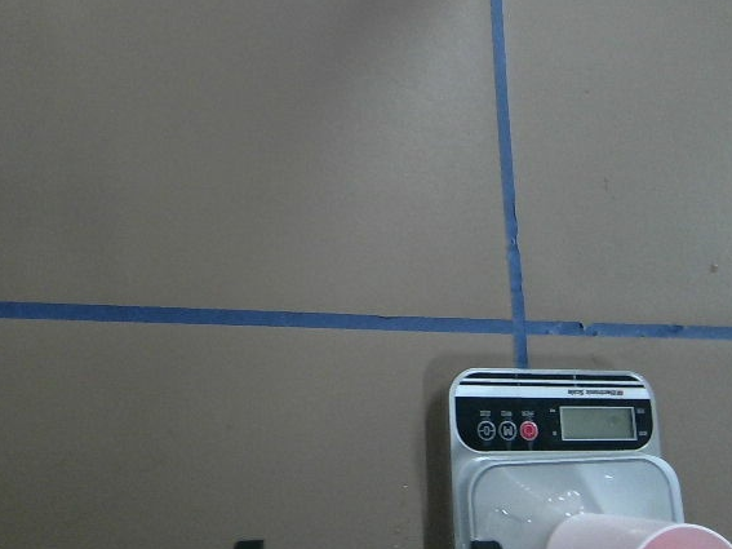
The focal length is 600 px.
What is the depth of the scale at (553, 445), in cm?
39.1
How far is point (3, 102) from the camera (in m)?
0.383
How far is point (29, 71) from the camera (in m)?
0.390
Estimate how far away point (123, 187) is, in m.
0.387
